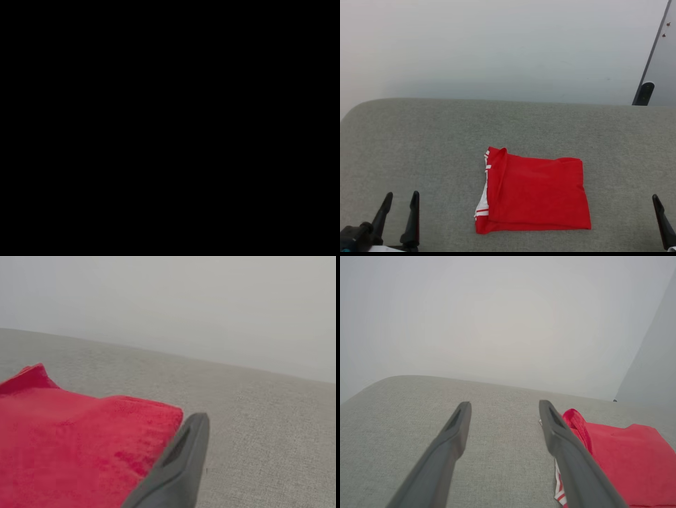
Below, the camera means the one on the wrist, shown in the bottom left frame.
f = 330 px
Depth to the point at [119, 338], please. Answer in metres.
0.761
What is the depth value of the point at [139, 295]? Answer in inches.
27.1
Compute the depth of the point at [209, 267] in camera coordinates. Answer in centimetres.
59.0
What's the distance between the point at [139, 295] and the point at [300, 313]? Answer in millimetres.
317
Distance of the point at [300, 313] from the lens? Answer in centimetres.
54.8
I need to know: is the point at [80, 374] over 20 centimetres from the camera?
yes
